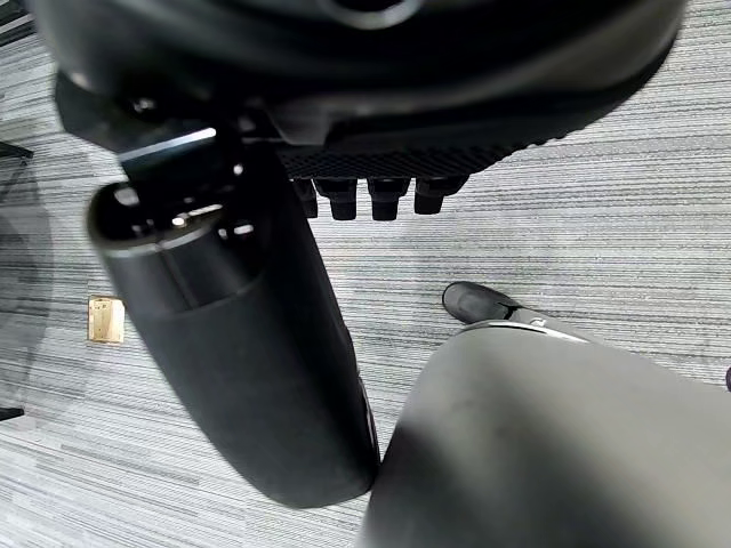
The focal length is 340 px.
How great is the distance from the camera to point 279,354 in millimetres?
65

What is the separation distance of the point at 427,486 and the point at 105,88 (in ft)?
0.356

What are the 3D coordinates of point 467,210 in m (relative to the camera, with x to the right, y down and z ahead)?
(0.182, -0.132, 0.604)

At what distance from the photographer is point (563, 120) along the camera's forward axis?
63 mm

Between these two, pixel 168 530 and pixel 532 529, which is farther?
pixel 168 530

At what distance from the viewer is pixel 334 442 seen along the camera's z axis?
82mm

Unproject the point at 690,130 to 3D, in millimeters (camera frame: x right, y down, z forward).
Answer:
(497, -236, 517)

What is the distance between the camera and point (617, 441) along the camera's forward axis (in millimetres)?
107

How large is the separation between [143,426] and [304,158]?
94.0 cm

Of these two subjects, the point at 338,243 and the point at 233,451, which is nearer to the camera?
the point at 233,451

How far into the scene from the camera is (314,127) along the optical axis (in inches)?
2.40

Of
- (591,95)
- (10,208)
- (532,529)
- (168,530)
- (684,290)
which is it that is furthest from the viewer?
(10,208)

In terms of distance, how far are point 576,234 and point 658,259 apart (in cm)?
12.2

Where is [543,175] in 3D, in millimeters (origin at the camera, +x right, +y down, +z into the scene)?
(298, -184, 574)

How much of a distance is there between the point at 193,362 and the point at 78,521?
118.9 cm

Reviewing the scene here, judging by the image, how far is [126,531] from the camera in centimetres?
79.7

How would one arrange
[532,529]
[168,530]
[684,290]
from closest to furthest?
[532,529], [684,290], [168,530]

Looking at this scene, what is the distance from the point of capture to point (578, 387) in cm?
13.2

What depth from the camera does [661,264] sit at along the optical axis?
53.0cm

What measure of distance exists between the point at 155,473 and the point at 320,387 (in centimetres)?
93.1

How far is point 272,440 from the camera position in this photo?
7.5 cm

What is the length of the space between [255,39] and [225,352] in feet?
0.162

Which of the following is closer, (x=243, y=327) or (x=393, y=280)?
(x=243, y=327)
